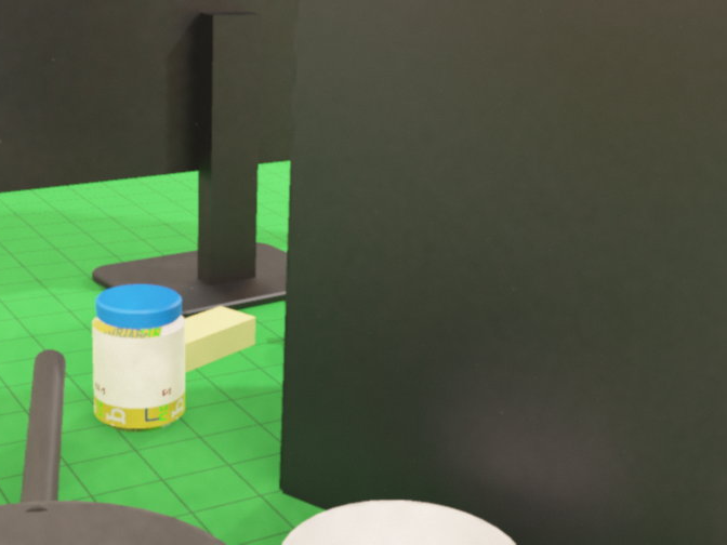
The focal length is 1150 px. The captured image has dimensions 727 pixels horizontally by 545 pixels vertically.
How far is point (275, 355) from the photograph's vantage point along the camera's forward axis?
1037mm

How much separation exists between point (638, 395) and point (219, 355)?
483 mm

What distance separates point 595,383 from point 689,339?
0.205 feet

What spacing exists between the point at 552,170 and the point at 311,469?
279 millimetres

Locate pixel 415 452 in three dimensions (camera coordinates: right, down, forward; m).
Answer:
(0.033, 0.113, 0.723)

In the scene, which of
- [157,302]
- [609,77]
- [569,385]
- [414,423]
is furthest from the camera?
[157,302]

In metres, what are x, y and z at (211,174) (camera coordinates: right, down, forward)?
(-0.150, -0.096, 1.144)

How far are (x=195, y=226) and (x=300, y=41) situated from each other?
742 mm

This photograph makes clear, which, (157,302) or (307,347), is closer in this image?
(307,347)

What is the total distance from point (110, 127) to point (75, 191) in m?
0.481

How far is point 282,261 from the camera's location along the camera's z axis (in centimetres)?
127.1

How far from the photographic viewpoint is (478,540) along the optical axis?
668 mm

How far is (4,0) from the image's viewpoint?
997 mm

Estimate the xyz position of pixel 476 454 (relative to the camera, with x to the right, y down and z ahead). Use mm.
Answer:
(68, 110, 696)

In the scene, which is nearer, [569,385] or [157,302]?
[569,385]

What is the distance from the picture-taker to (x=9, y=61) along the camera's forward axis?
1014mm

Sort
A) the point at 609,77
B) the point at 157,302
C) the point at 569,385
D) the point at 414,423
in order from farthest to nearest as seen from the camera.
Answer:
the point at 157,302 > the point at 414,423 > the point at 569,385 > the point at 609,77

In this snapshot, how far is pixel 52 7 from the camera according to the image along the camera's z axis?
1.025 meters

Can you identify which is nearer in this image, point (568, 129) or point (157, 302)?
point (568, 129)

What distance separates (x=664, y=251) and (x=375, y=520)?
23.4 cm

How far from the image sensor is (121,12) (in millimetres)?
1067

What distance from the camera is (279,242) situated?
4.505 feet

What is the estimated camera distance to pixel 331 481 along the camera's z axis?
30.28 inches
